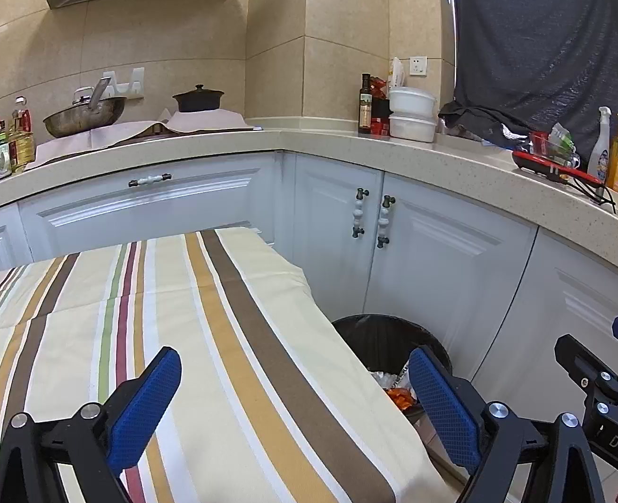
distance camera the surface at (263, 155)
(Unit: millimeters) Roughly 846 millimeters
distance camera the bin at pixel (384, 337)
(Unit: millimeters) Roughly 597 millimeters
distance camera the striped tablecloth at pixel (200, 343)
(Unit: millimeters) Roughly 270 millimeters
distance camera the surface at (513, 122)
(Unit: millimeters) Roughly 739 millimeters
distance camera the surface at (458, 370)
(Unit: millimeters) Roughly 527 millimeters
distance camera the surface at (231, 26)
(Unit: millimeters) Roughly 1059 millimeters
